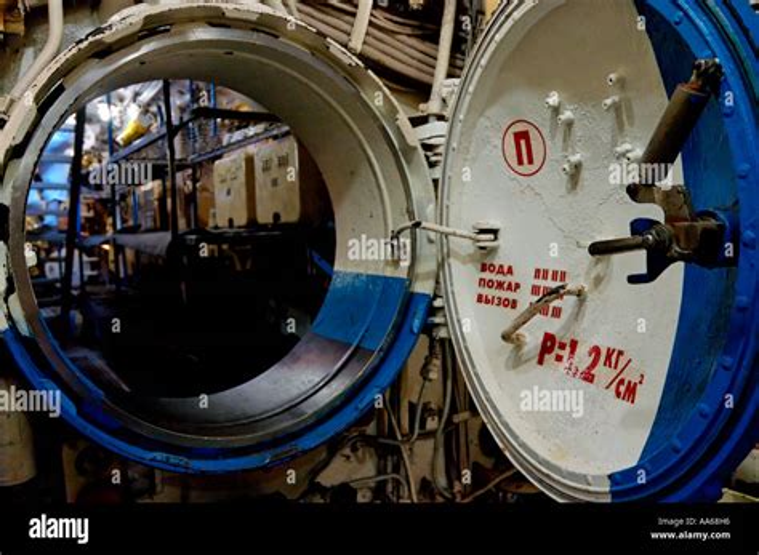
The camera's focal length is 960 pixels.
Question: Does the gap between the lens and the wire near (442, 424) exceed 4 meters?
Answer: No

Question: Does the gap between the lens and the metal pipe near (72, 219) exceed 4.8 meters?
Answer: No

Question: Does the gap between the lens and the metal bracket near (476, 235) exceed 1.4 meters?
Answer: Yes

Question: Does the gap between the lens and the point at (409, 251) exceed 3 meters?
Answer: No

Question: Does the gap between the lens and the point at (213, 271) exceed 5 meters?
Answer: No

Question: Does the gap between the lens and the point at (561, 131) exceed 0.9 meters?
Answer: Yes

